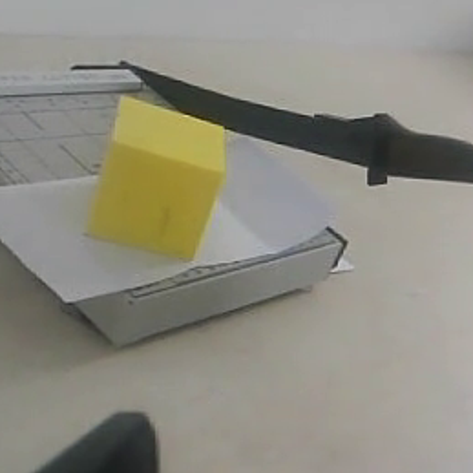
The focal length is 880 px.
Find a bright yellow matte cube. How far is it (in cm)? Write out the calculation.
Pixel: (161, 178)
Opposite edges: (142, 248), (179, 114)
Span in pixels = √((179 - 142)² + (248 - 114)²) = 139 px
Real span ≈ 8.0 cm
Depth = focal length × real span / span in pixels = 880 × 8.0 / 139 = 50.6 cm
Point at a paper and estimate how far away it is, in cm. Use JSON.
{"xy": [267, 210], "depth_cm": 57.8}
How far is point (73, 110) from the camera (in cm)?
59.3
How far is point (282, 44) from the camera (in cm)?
98.0
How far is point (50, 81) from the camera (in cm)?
59.8
